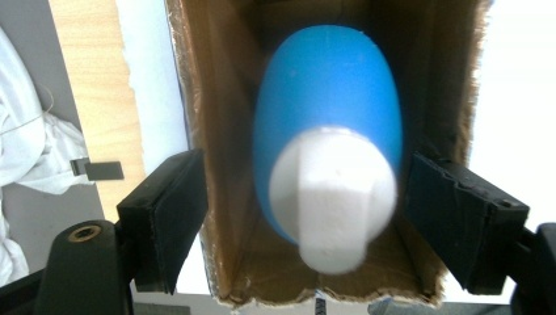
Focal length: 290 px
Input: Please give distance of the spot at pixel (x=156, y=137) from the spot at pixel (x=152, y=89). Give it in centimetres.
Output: 4.8 cm.
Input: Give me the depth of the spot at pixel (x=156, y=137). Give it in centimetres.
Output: 29.3 cm.
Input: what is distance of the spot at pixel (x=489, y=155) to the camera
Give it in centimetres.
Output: 25.0 cm.
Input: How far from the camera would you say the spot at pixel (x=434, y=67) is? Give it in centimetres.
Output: 11.0 cm.
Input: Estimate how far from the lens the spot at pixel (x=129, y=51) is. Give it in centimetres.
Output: 27.2 cm.
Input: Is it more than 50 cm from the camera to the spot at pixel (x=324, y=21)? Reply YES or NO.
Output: NO.
